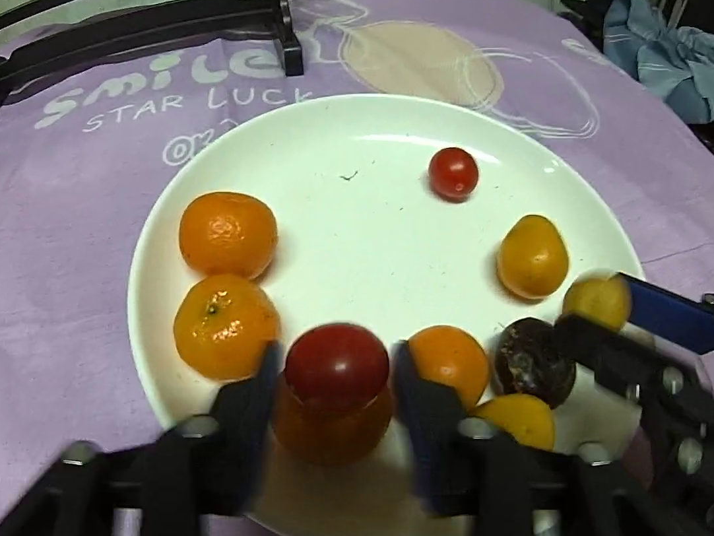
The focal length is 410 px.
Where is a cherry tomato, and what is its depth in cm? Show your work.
Pixel: (454, 173)
Edges: (453, 147), (453, 202)
Apparent size = 202 - 147 = 55 px
Real size ≈ 3.2 cm
Distance = focal length · real size / apparent size = 410 · 3.2 / 55 = 23.9 cm
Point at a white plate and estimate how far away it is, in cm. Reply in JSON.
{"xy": [369, 238], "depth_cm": 21.8}
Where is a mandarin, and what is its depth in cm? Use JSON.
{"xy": [329, 433], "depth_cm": 12.5}
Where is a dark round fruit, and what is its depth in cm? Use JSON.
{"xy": [534, 364], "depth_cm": 14.7}
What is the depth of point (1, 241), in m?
0.202
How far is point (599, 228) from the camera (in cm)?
20.0
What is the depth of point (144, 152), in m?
0.257
